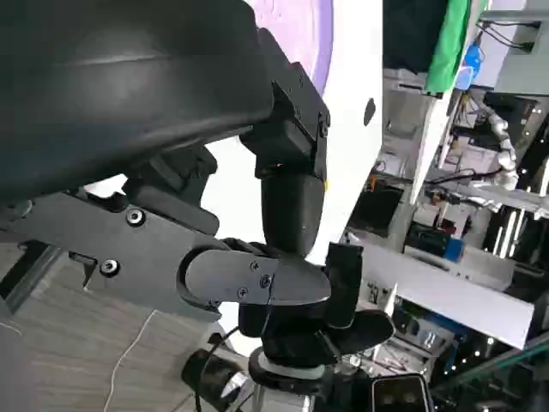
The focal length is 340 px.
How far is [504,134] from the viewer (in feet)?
7.172

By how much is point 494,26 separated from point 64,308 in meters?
1.943

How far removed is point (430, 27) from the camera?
2.875ft

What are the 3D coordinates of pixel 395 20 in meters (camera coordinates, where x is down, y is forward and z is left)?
(-0.509, 0.906, -0.314)

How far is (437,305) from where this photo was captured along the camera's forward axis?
117.34 inches

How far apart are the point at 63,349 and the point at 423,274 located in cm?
284.1

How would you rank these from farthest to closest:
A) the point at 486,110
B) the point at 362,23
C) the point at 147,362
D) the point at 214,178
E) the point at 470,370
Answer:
the point at 470,370 → the point at 486,110 → the point at 147,362 → the point at 362,23 → the point at 214,178

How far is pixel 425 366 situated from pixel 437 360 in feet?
0.618

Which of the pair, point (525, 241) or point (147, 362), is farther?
point (525, 241)

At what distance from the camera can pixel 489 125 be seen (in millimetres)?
2493

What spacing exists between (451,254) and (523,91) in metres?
3.782

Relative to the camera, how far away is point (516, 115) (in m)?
2.506

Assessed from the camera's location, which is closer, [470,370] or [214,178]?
[214,178]

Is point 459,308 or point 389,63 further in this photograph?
point 459,308

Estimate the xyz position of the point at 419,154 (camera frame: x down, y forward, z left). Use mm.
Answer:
(-209, 1318, -547)

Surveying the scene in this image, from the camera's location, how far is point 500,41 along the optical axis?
1.387m

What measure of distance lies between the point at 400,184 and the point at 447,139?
0.560 meters

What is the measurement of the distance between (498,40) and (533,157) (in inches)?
127.54

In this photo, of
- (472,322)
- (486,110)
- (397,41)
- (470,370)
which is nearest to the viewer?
(397,41)

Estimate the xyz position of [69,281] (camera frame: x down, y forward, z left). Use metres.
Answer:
(0.237, 1.057, 0.660)

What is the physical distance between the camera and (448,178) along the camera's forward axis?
8.699 ft

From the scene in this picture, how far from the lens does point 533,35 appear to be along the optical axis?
1.306 m

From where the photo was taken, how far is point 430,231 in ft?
15.288
